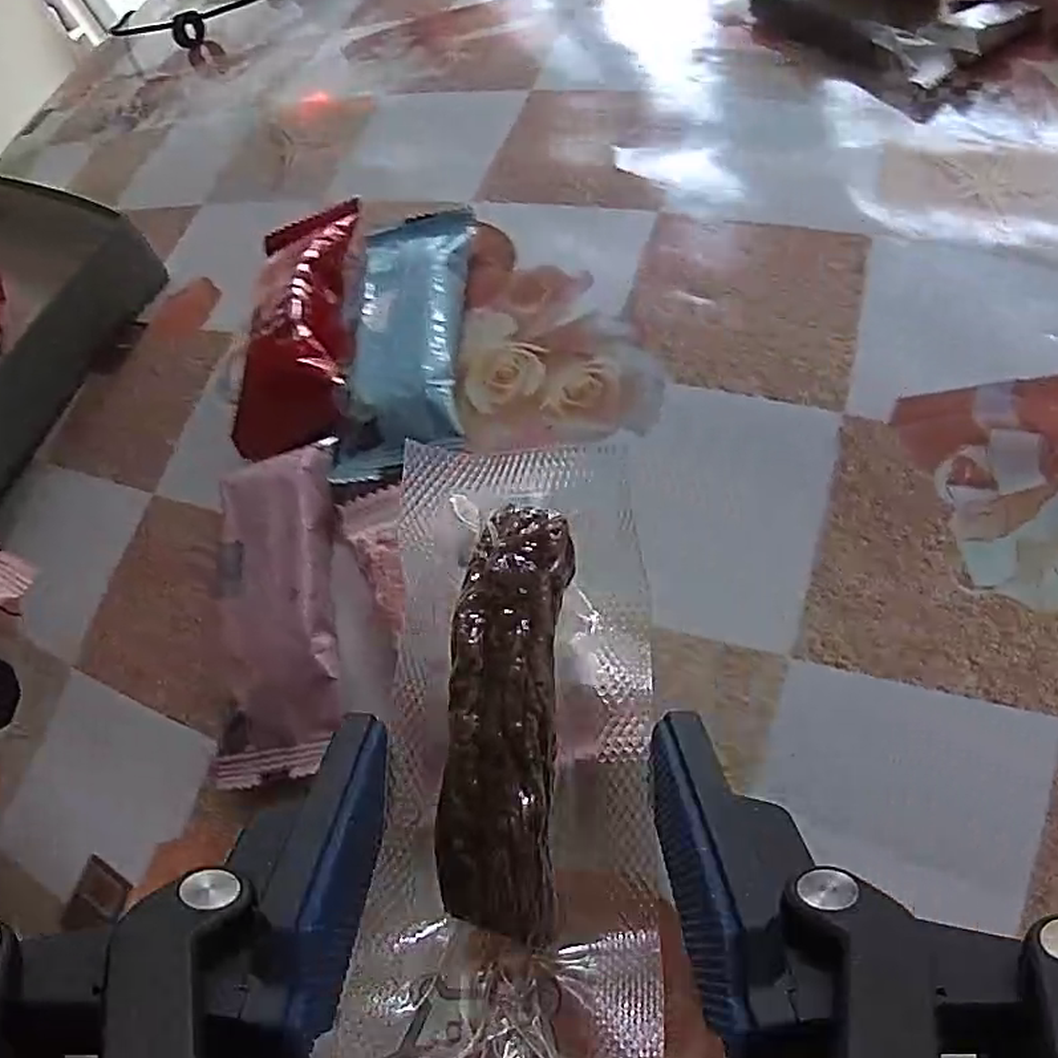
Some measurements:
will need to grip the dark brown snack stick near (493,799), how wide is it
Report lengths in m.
Around 0.015 metres, I'd say.

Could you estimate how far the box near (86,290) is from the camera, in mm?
About 265 millimetres.

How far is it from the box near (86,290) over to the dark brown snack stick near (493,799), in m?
That's roughly 0.253 metres.

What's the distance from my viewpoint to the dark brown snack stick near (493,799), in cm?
I'd say 11.2 centimetres.

